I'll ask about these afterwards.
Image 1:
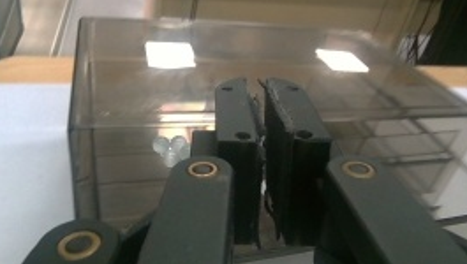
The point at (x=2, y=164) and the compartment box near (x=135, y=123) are 16.9 centimetres apart.
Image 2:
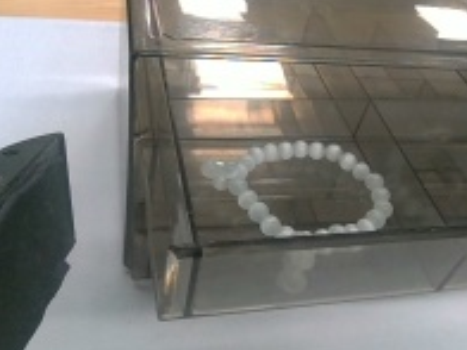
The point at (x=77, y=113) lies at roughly 29.3 centimetres from the camera.
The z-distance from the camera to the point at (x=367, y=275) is 13.2 centimetres.
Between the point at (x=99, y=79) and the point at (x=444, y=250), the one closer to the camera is the point at (x=444, y=250).
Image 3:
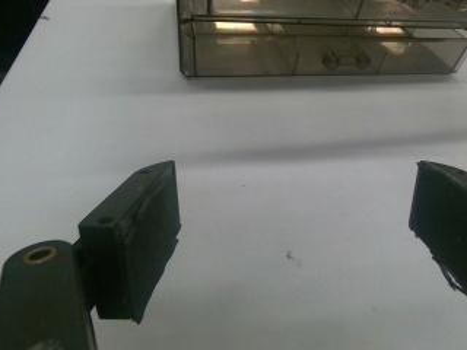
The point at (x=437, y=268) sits 13.2 centimetres from the camera.
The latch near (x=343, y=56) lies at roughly 22.6 centimetres from the camera.
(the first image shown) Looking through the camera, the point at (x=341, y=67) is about 25.7 centimetres away.
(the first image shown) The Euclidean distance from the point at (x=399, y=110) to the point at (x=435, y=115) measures 2.2 centimetres.
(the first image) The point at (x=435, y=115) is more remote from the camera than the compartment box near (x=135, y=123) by 5.9 centimetres.
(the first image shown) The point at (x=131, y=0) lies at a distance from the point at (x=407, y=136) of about 257.8 centimetres.
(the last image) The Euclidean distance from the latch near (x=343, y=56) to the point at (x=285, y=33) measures 5.1 centimetres.
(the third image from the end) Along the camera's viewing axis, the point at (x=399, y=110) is 22.0 centimetres out.
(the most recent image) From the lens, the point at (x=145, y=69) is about 23.1 centimetres away.
